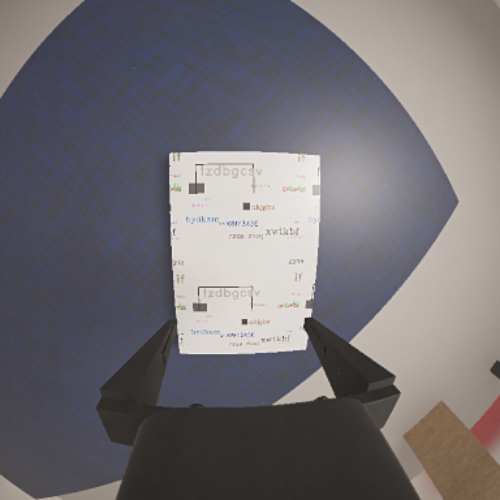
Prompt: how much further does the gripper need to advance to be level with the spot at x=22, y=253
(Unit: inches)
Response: 4.3 inches

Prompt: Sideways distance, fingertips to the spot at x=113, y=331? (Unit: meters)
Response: Left 0.136 meters

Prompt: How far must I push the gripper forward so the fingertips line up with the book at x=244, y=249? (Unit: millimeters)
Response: 93 millimeters

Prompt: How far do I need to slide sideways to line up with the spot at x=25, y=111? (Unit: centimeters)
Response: Left 25.4 centimeters

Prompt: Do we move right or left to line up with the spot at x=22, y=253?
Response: Left

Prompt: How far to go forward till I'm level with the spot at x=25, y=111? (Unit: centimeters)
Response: 10.9 centimeters

